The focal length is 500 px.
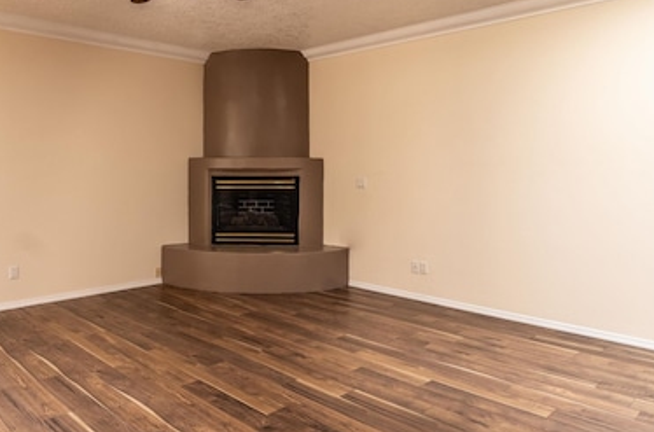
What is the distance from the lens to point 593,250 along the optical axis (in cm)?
397

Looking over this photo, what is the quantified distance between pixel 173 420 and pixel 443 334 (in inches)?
85.0

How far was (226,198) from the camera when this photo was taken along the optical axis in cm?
524

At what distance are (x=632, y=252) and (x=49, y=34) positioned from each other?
4.81 meters

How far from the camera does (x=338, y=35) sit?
15.5ft

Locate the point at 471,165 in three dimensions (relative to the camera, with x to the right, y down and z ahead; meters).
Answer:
(1.17, -0.44, 4.46)

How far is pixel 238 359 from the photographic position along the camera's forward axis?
3.12m

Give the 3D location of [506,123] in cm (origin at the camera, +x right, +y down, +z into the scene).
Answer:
(139, -76, 427)

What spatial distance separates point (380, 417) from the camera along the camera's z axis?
254cm

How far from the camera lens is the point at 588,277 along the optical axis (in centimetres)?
400

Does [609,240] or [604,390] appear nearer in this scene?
[604,390]

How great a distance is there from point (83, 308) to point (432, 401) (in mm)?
2856

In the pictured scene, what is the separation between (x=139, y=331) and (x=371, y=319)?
180cm

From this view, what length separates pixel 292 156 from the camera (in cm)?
535

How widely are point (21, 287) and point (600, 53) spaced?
4843 mm

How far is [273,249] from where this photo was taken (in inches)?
200

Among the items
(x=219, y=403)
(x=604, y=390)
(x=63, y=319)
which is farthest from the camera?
(x=63, y=319)

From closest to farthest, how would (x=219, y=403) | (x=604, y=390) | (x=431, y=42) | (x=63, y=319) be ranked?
(x=219, y=403)
(x=604, y=390)
(x=63, y=319)
(x=431, y=42)

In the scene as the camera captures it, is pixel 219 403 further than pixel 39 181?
No

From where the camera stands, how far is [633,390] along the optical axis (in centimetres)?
308

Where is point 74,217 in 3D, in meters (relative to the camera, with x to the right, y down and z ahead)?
(-2.33, 0.02, 4.28)

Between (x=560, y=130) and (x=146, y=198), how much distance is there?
3.67 metres
